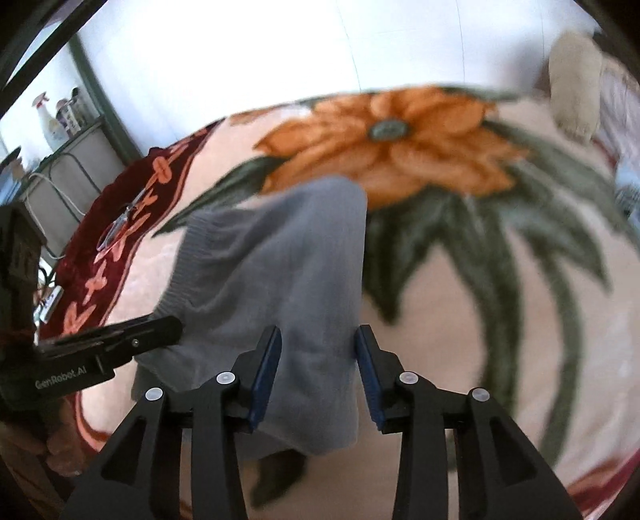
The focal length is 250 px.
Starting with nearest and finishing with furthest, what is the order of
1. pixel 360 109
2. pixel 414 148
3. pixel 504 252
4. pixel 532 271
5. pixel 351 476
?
pixel 351 476 < pixel 532 271 < pixel 504 252 < pixel 414 148 < pixel 360 109

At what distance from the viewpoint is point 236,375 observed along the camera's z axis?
0.077 metres

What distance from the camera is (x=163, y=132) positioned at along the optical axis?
2.189 feet

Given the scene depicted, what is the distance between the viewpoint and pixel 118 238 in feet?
1.343

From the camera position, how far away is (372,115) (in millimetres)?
396

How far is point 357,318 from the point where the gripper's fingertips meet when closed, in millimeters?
22

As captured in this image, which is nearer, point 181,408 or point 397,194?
point 181,408

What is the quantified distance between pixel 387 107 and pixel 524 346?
46.3cm

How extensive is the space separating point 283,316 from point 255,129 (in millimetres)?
496

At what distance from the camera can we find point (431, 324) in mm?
148

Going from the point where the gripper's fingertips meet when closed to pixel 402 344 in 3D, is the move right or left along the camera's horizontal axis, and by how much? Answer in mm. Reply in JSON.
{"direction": "right", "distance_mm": 51}

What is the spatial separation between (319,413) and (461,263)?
0.481 ft

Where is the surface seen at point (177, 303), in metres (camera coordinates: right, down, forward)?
(-0.105, 0.025, 0.158)

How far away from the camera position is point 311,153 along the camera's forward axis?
0.382 metres

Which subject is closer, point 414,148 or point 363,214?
point 363,214

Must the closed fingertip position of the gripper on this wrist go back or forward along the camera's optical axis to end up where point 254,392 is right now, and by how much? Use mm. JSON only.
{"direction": "back", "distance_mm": 57}

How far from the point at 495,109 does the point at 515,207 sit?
1.070 feet

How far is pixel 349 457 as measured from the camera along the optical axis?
0.122 meters

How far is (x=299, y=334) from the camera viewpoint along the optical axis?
128 mm

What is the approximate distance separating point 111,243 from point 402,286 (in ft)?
1.907

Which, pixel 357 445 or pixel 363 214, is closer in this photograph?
pixel 357 445

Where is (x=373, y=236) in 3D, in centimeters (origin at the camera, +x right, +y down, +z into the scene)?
(4.5, -2.8, 20.6)

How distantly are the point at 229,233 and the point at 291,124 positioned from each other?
1.237 ft

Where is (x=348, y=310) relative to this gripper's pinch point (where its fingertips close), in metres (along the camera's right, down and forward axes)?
(0.014, -0.014, 0.003)

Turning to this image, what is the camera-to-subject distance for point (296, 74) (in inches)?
20.93

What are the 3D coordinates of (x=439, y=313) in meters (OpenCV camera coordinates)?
(0.080, 0.030, 0.151)

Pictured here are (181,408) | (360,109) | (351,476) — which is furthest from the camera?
(360,109)
